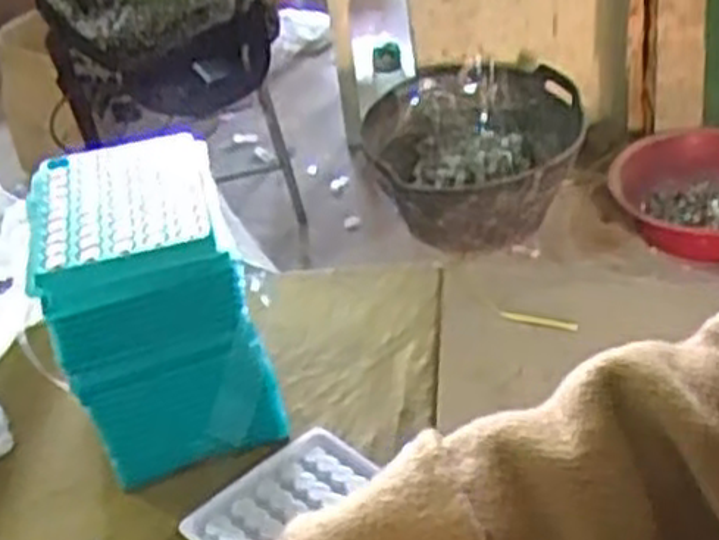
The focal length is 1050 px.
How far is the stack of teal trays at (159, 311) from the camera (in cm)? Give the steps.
Opposite edges: (96, 149), (191, 466)
Actual size ≈ 17.8 cm
Size in the image = √((191 - 96)² + (466 - 149)²) = 331 px
Depth = focal length × actual size / size in the image = 1050 × 17.8 / 331 = 56.5 cm
